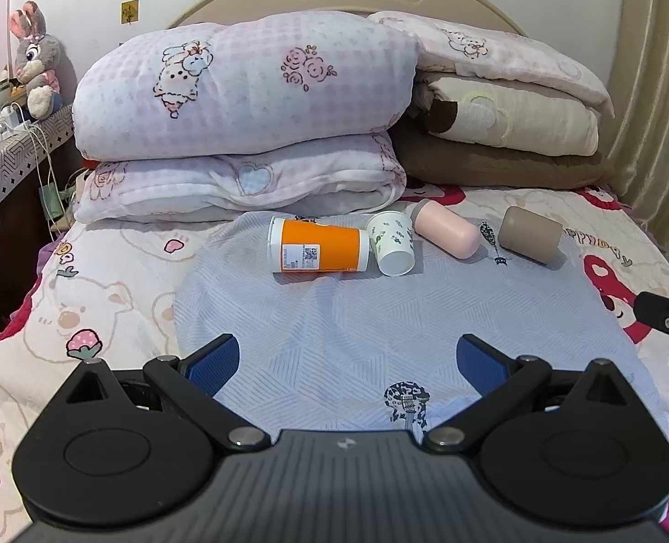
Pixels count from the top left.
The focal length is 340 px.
distance from camera to the pink cup (cm) = 51
depth to the light blue cloth at 321,323 (cm) = 42
range to the point at 456,81 (cm) = 60
